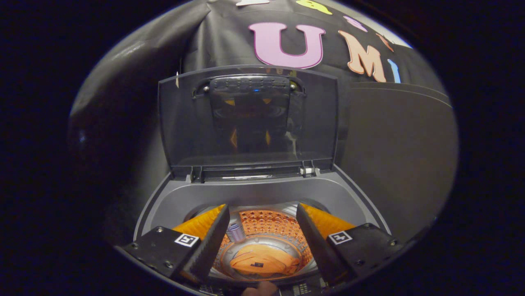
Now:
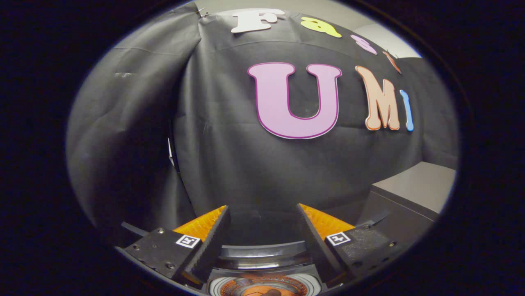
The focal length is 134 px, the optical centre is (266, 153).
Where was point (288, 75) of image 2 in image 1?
[280, 30]
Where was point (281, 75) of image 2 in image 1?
[275, 29]
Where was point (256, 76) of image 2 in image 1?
[255, 29]
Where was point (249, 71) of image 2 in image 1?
[249, 27]
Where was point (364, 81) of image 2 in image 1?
[346, 40]
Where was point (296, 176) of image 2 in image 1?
hidden
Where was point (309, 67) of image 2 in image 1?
[298, 26]
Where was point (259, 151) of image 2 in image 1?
hidden
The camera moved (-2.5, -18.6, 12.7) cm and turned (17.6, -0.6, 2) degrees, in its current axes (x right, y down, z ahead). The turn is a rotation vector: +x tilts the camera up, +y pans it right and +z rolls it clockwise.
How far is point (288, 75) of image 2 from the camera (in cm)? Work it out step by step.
Match in image 1: (280, 30)
Lens distortion: too large to triangulate
Estimated depth ≈ 32.0 cm
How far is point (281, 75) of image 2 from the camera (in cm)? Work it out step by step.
Match in image 1: (275, 29)
Lens distortion: too large to triangulate
Estimated depth ≈ 31.8 cm
